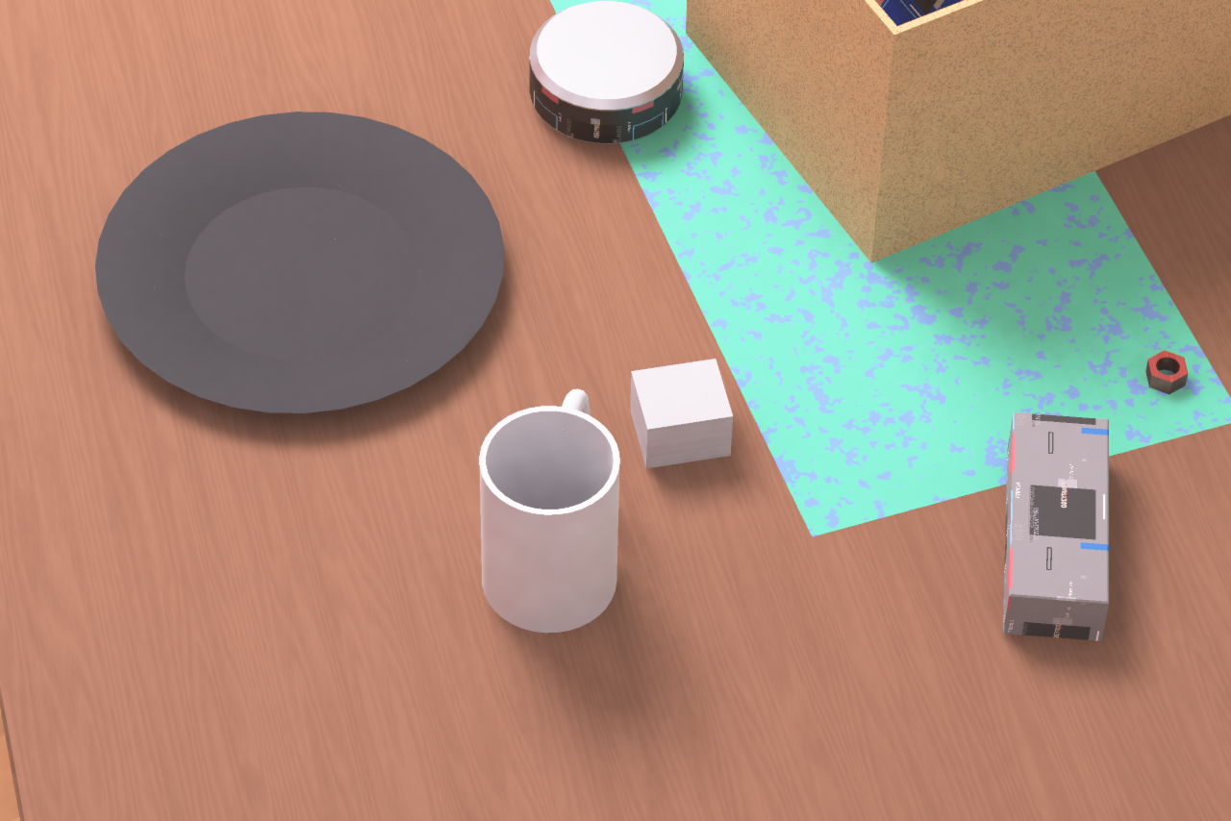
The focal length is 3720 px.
Estimate depth: the can at <606, 72>. Use centimeters. Roughly is fine. Say it as you would aloud.
=> Two hundred three centimetres
Determine whether the point at <214, 172> is located at a distance greater than 82 centimetres from the camera.
=> Yep
Tell me the distance between the camera and the plate at <299, 262>. Use centimeters. Roughly is fine. Say it as you would aloud.
=> One hundred ninety-eight centimetres
So how far away from us is the box at <1057, 527> in this picture, in centimeters? Roughly is fine. Say it as you would aloud.
=> One hundred eighty-four centimetres
How far off is the box at <1057, 527> from the can at <606, 72>, in centimeters? Roughly is fine. Say it as you would aloud.
=> Thirty-eight centimetres
